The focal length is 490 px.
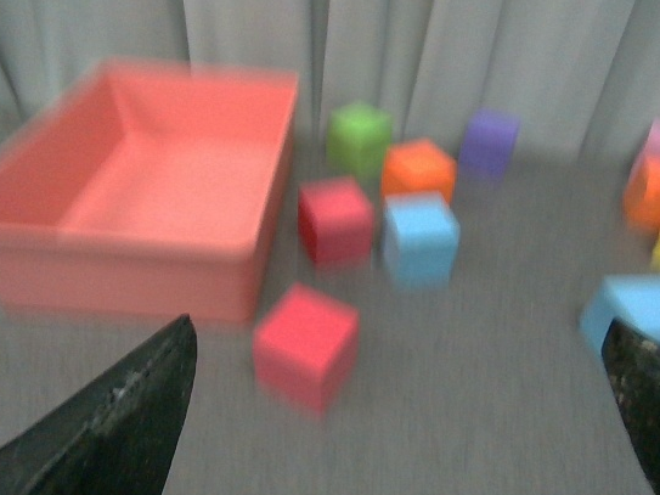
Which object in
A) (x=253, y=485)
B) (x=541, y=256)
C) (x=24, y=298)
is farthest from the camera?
(x=541, y=256)

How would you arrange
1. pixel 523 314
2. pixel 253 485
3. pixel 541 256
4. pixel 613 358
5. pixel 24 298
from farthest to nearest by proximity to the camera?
pixel 541 256, pixel 523 314, pixel 24 298, pixel 253 485, pixel 613 358

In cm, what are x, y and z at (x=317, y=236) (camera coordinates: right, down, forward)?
(-1.1, -1.0, 46.5)

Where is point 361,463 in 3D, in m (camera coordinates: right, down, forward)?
(0.023, 0.154, 0.344)

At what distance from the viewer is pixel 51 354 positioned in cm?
40.6

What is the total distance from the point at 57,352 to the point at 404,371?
28.8 centimetres

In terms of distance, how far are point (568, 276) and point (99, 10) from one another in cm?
65.5

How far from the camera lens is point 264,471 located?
0.34 m

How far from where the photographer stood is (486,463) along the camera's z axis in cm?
34.8

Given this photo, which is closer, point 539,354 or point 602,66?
point 539,354

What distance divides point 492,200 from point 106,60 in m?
0.55

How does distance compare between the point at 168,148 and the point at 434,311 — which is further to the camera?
the point at 168,148

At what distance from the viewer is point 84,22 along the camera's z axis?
668 mm

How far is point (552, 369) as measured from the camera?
0.41 meters

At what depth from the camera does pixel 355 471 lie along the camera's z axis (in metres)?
0.34

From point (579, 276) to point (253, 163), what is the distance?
414mm

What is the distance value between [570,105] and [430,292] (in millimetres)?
392

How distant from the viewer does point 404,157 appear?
21.81 inches

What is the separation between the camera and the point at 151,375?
0.08 metres

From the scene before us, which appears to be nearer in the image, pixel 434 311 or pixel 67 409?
pixel 67 409

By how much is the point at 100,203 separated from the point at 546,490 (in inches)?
20.44

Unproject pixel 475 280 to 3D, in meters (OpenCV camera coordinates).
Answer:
(0.151, 0.034, 0.496)

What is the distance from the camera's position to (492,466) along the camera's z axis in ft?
1.14
